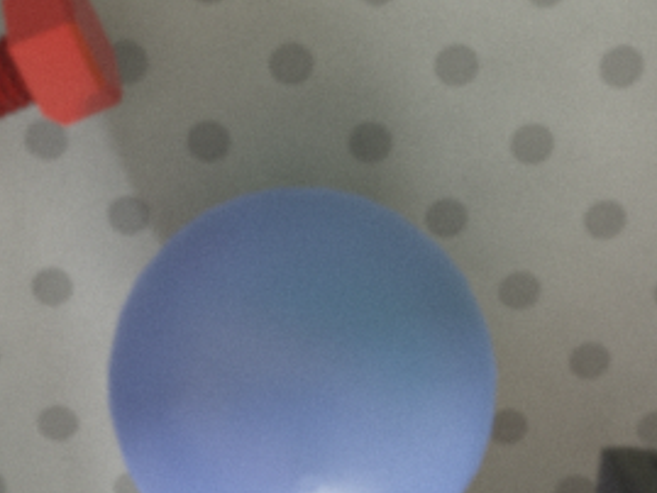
The estimated depth of the ball located at (301, 381) from the camera is nineteen centimetres.
The spot at (94, 74) appears at a camera distance of twenty-one centimetres.
From where the picture was taken, the spot at (45, 306) is about twenty-five centimetres away.
